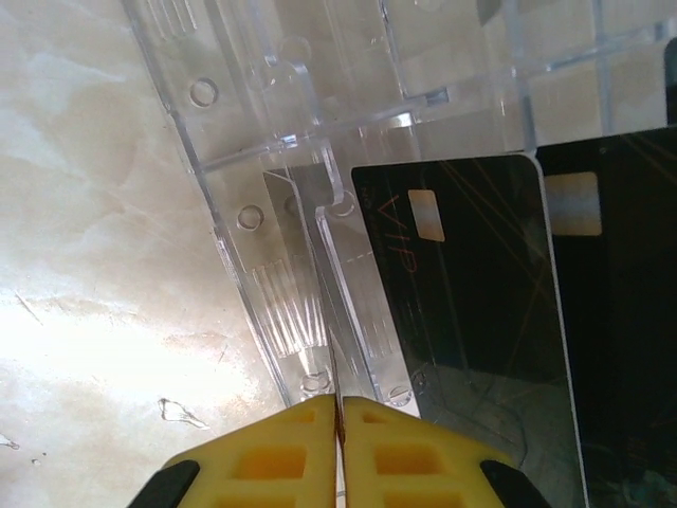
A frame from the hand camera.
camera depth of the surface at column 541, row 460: 8.6cm
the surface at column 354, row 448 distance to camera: 6.8cm
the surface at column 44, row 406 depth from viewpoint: 12.6cm
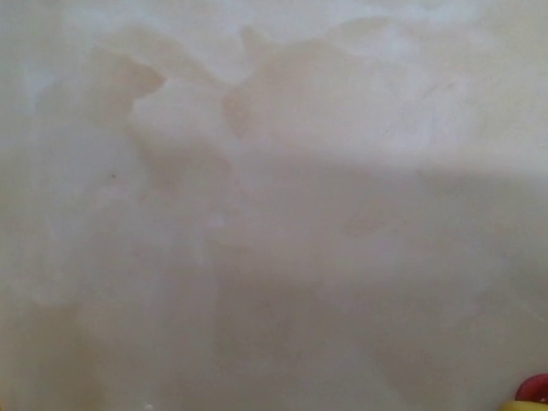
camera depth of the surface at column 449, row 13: 9.2cm
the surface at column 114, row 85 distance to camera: 9.3cm
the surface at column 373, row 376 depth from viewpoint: 9.3cm
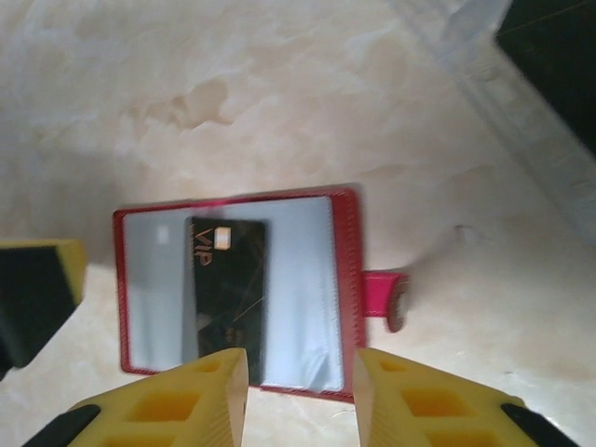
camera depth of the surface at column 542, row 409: 15.0cm
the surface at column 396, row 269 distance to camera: 17.2cm
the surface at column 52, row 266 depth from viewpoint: 17.8cm
